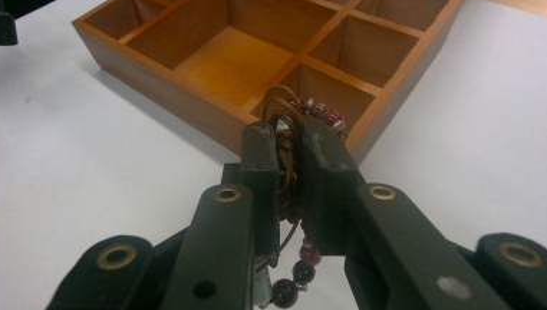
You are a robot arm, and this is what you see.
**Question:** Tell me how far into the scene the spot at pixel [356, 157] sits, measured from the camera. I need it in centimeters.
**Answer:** 19.3 centimeters

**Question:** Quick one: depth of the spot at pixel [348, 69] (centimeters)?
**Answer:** 26.7 centimeters

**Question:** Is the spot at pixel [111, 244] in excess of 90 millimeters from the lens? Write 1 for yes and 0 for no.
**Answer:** 0

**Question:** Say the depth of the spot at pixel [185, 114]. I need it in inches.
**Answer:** 9.4 inches

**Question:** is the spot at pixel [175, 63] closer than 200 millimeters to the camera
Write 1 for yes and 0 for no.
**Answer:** 0

